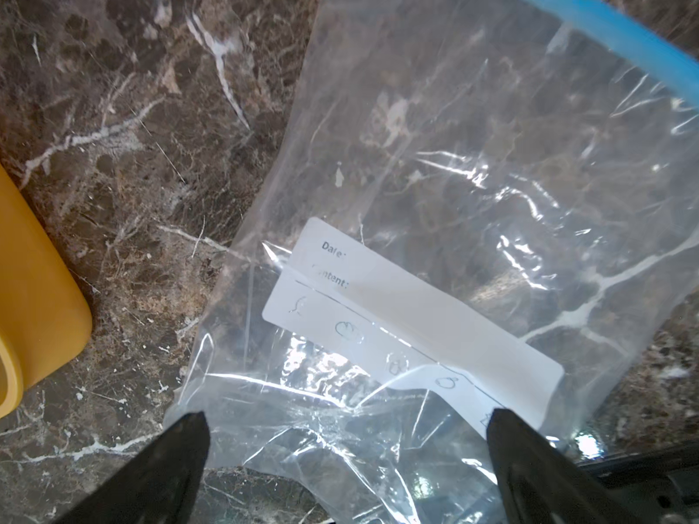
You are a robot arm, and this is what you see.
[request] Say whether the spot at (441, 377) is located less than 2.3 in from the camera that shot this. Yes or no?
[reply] No.
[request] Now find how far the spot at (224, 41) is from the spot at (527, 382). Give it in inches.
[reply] 9.7 in.
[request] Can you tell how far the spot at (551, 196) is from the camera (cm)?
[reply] 17.0 cm.
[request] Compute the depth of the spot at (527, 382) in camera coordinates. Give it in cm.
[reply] 13.9 cm.
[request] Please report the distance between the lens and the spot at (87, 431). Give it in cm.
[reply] 32.0 cm.
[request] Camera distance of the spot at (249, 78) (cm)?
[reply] 18.5 cm.
